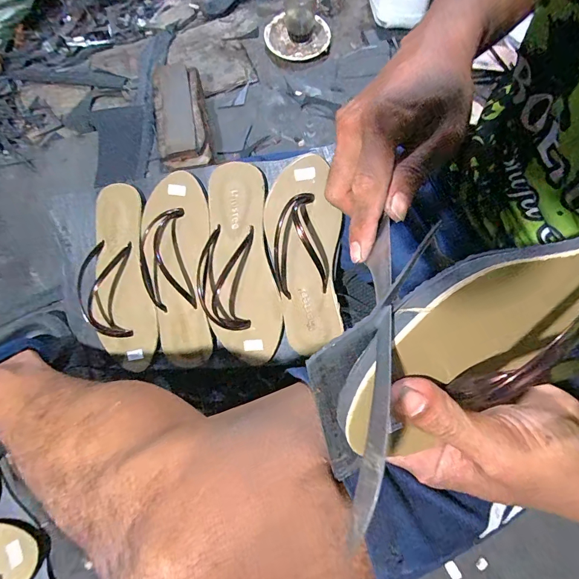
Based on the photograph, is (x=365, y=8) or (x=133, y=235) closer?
(x=133, y=235)

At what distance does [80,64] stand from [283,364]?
0.737m

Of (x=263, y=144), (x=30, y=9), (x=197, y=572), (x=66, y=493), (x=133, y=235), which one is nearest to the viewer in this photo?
(x=197, y=572)

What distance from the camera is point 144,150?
2.140 feet

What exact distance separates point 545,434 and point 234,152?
621 millimetres

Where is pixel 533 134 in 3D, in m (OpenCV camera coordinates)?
(0.207, -0.132, 0.288)

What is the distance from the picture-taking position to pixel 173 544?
18.5cm

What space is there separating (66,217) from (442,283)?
52.7 centimetres

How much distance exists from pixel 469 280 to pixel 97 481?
26.0 centimetres

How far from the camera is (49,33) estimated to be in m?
0.745

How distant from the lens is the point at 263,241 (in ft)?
1.480

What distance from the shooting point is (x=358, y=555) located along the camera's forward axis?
197mm

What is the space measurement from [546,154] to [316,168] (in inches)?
9.05

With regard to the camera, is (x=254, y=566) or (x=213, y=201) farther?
(x=213, y=201)

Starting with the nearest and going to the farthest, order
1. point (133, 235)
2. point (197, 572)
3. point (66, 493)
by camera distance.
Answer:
point (197, 572), point (66, 493), point (133, 235)

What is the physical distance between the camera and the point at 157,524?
19.5 cm

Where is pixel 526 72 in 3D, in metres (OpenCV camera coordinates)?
(0.191, -0.175, 0.269)

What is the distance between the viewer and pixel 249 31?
29.42 inches

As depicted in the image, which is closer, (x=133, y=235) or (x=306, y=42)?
(x=133, y=235)

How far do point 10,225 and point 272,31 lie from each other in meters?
0.618

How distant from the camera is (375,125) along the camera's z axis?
19.5 centimetres

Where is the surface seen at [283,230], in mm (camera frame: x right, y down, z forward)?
(-6, -72, 427)

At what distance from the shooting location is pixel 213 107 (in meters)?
0.678
